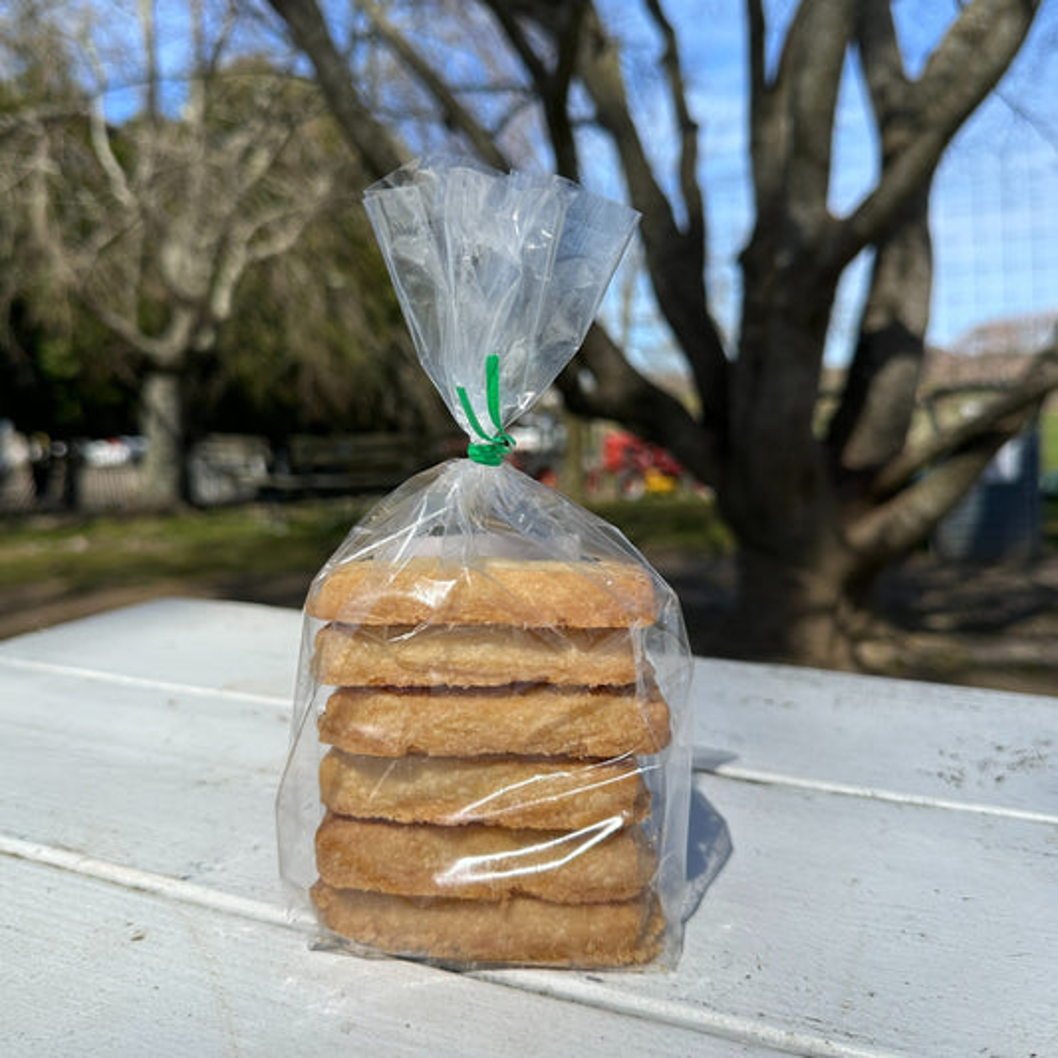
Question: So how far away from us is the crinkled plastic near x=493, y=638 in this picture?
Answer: 33.1 cm

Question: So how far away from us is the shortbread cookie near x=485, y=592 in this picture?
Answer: 33.0 cm

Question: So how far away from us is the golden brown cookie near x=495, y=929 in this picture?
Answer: 32.0 cm

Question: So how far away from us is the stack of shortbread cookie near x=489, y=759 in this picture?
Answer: 32.8 cm

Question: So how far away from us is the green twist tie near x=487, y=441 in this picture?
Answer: 36.2 cm

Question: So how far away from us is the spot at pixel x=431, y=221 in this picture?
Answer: 35.9 cm

